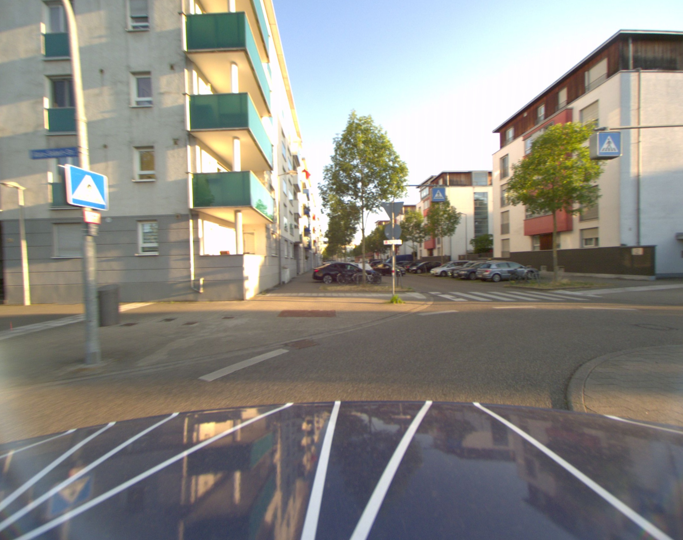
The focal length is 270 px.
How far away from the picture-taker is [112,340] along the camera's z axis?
19.9 ft

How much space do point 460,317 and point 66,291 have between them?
47.4 feet

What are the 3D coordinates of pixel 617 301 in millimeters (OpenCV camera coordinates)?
(11355, 1276, 11334)

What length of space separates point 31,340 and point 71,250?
6076mm

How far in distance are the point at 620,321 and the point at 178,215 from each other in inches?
576

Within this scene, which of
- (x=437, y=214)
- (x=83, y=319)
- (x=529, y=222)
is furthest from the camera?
(x=437, y=214)

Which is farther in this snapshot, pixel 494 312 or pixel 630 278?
pixel 630 278

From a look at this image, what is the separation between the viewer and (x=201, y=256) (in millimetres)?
10792

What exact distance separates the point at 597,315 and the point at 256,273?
12377 millimetres

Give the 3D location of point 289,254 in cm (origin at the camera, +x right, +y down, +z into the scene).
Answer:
(-437, -129, 2221)

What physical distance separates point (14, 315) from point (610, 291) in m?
24.4

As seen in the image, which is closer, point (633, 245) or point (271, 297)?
point (271, 297)

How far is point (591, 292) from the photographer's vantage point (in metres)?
13.2

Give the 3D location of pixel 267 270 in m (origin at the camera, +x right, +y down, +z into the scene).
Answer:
(-3.96, 0.03, 14.29)

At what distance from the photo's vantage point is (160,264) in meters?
10.2

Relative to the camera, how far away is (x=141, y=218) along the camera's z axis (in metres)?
10.1

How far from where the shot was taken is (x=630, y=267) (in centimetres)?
1612

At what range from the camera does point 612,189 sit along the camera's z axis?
17.0m

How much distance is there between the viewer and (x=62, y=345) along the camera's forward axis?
18.7 ft

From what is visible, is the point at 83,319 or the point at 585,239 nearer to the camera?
the point at 83,319

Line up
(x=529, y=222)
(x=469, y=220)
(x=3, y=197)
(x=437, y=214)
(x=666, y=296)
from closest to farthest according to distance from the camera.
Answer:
(x=3, y=197) → (x=666, y=296) → (x=529, y=222) → (x=437, y=214) → (x=469, y=220)

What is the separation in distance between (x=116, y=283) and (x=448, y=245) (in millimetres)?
40294

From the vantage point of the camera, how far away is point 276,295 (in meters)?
12.6
